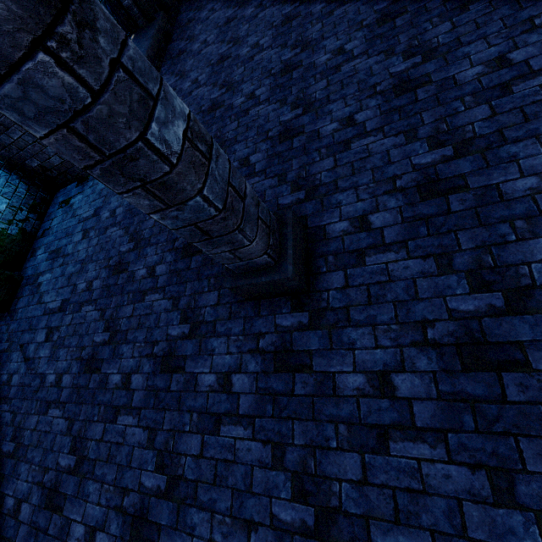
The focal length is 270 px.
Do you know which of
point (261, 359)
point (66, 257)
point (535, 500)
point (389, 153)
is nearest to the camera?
point (535, 500)

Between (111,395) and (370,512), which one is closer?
(370,512)

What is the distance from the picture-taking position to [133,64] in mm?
1230

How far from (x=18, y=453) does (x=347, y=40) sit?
7.57 metres

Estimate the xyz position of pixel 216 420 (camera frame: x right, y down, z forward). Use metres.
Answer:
(-0.53, 1.46, 2.64)

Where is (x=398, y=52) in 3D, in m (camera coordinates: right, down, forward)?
(1.61, -2.76, 3.42)

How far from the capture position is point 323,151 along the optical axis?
336 cm

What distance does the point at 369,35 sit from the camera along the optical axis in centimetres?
379

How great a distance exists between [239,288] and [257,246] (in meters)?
0.63

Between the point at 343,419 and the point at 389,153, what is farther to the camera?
the point at 389,153

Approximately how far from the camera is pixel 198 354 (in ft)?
9.98

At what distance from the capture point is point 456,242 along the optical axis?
2.27 m

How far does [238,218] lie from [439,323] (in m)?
1.73

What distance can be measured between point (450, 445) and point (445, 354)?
594 mm

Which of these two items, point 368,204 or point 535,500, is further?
point 368,204

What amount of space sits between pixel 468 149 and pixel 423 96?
3.04ft

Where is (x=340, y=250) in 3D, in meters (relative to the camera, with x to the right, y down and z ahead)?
(0.70, -0.21, 2.73)

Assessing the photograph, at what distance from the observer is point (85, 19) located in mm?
1053

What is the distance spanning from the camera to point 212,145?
5.61 ft

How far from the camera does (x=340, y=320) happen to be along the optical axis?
2.46 m

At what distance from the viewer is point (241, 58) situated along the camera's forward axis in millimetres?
5281

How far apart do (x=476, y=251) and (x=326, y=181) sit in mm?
1657

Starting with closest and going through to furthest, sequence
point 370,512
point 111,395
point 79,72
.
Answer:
point 79,72
point 370,512
point 111,395
